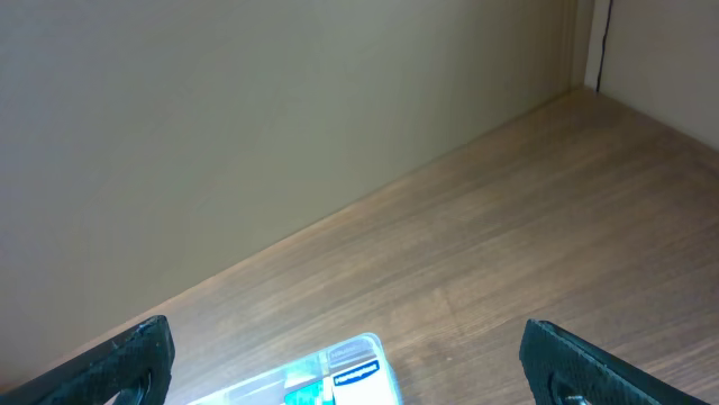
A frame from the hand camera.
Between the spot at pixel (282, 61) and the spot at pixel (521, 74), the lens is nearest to the spot at pixel (282, 61).
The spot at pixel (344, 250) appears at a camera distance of 74.2cm.
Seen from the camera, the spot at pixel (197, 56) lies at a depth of 53.6cm.
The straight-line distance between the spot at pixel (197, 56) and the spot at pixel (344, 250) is 43.0cm.
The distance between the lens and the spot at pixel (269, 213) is 77.3cm.
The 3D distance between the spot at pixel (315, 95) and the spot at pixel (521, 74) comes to 42.1cm.
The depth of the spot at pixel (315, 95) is 63.0cm.
